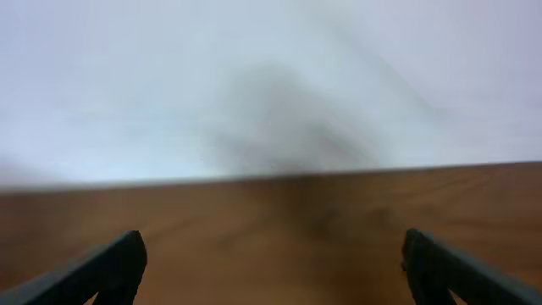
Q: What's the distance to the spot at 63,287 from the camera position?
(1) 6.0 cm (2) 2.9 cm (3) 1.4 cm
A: 1
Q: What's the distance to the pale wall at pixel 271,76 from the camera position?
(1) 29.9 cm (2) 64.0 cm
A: 1
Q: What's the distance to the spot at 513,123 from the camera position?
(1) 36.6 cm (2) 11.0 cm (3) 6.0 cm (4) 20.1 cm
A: 1
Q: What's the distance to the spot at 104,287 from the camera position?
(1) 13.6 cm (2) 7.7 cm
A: 2
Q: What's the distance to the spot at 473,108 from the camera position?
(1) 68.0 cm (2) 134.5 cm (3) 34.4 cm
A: 3
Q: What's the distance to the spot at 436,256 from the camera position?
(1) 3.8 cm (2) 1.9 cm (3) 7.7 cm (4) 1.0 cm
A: 3
